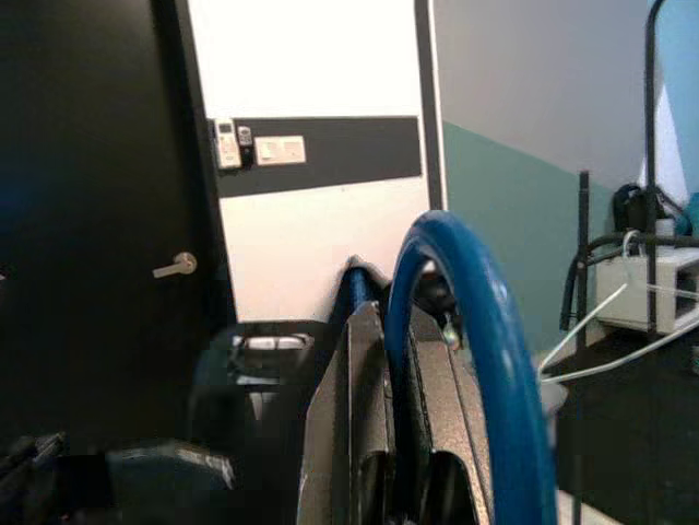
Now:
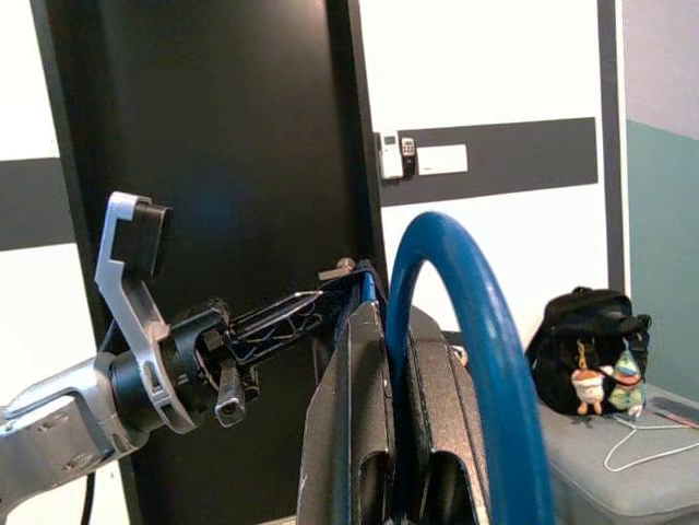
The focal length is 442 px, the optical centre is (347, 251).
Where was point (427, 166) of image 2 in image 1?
[266, 156]
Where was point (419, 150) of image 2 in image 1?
[257, 139]
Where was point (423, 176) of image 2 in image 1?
[262, 166]
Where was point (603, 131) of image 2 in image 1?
[424, 130]
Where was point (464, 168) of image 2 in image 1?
[302, 160]
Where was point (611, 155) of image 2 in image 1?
[431, 152]
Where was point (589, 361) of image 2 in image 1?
hidden
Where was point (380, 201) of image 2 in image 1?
[218, 192]
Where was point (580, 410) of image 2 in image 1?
hidden
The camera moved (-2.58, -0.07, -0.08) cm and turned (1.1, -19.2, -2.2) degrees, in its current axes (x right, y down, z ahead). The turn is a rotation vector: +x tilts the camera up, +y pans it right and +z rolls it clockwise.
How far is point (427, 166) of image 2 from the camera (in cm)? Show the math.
In image 1: (266, 156)
Lens distortion: small
Corrected for the turn = (266, 156) rotated by (-1.1, 19.2, 2.2) degrees = (419, 165)
Parallax in x = 419 - 427 = -8 px, too small to triangulate
Depth by eye ≈ 127.3 cm
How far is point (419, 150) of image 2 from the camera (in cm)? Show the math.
In image 1: (257, 139)
Lens distortion: small
Corrected for the turn = (257, 139) rotated by (-1.1, 19.2, 2.2) degrees = (411, 149)
Parallax in x = 411 - 419 = -8 px, too small to triangulate
Depth by eye ≈ 126.7 cm
